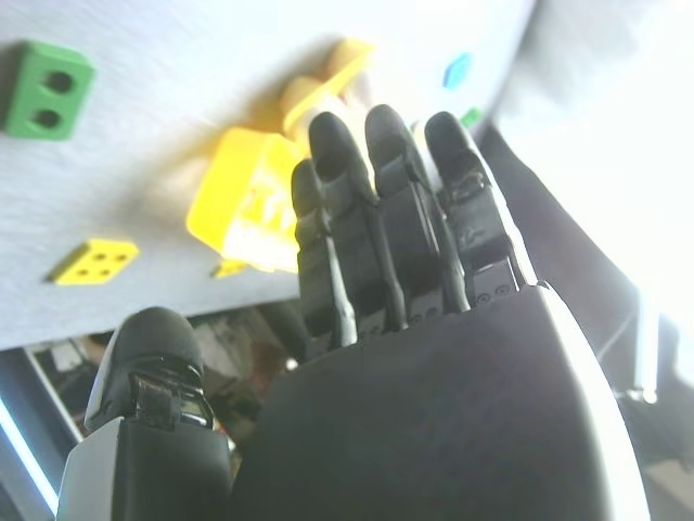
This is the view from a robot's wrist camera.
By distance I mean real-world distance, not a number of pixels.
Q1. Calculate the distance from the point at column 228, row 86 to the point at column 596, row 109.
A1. ~49.3 centimeters

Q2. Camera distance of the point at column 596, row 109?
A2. ~48.6 centimeters

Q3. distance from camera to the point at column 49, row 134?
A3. ~15.8 centimeters

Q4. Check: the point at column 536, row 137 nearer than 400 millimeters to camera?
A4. no

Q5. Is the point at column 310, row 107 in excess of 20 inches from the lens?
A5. no

